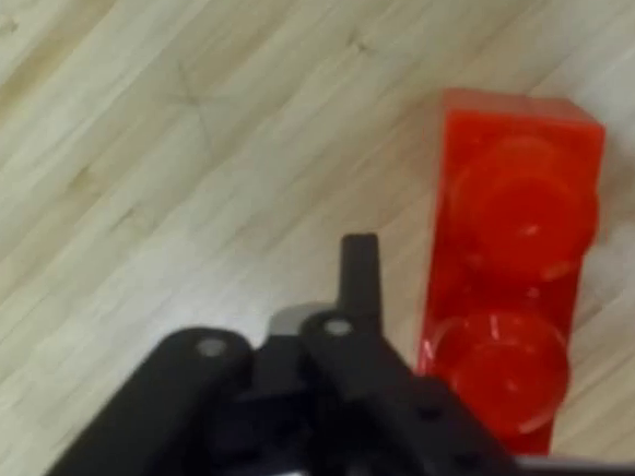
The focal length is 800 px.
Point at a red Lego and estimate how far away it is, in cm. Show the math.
Pixel: (521, 150)
Endpoints: (431, 265), (578, 280)
Apparent size = √((578 - 431)² + (280 - 265)²) = 148 px
Physical size ≈ 3.0 cm
Distance = focal length × physical size / apparent size = 800 × 3.0 / 148 = 16.2 cm
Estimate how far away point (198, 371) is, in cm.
10.9
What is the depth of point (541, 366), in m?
0.153
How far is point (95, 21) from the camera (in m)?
0.187
